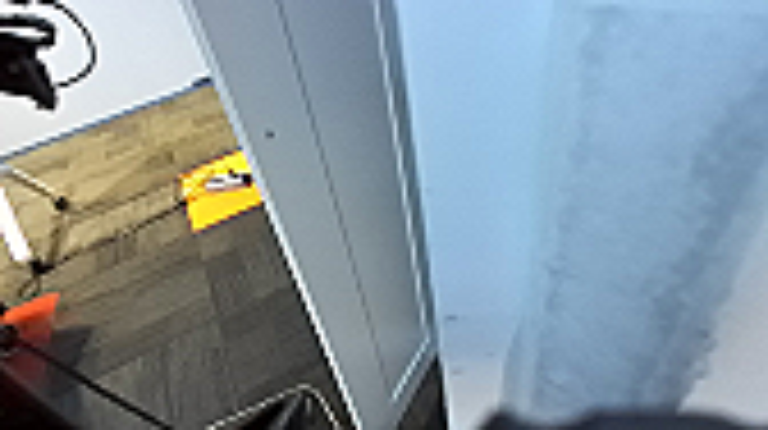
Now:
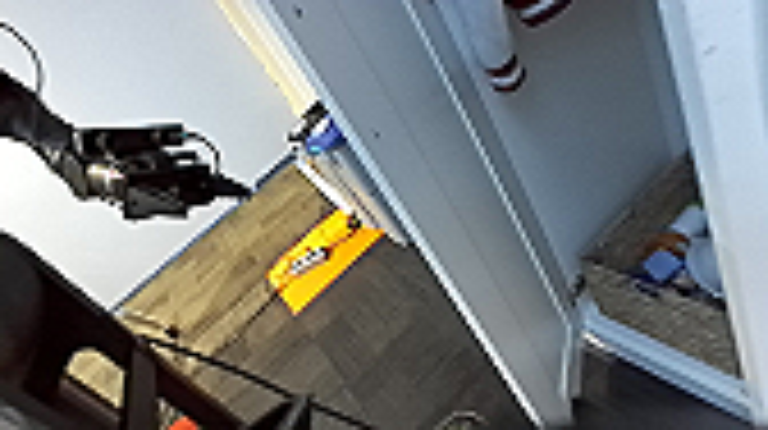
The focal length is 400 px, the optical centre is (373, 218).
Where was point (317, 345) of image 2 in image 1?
[204, 270]
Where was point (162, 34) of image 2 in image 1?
out of view
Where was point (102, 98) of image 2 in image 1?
out of view
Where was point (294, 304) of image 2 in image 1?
[197, 220]
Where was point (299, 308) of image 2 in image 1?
[200, 227]
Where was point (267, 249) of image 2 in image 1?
[190, 152]
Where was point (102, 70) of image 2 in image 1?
out of view
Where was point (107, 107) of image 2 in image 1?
out of view
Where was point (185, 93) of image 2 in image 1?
out of view
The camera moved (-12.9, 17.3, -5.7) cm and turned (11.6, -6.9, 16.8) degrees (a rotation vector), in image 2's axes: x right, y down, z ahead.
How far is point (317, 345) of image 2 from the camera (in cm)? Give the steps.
In image 1: (204, 270)
Lens distortion: small
Corrected for the turn = (204, 270) rotated by (-11.6, 6.9, -16.8) degrees = (284, 392)
Shift in y = 392 - 345 = 47 px
Pixels from centre = 392 - 218 = 174 px
Depth = (focal length * move down - pixels from centre * move ahead) / shift = (400 * 17.3 - 174 * (-5.7)) / 47 = (6920 - (-991.8)) / 47 = 7911.8 / 47 = 168.3 cm
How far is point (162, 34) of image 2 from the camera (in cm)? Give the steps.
In image 1: out of view, so can't triangulate
Depth ~ 189.0 cm
